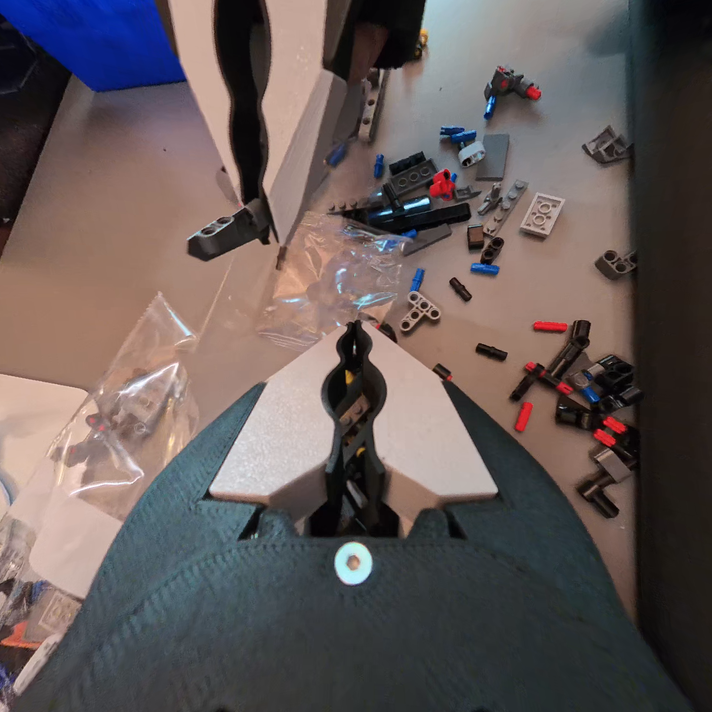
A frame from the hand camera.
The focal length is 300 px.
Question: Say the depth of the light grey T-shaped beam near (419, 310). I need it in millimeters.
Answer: 177 mm

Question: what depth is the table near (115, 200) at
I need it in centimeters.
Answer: 26.5 cm

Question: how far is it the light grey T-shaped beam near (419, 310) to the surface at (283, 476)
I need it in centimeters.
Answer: 13.4 cm

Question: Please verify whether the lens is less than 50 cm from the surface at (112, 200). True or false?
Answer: true

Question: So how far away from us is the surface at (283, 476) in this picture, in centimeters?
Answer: 6.7 cm

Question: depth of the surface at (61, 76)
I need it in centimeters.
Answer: 31.7 cm

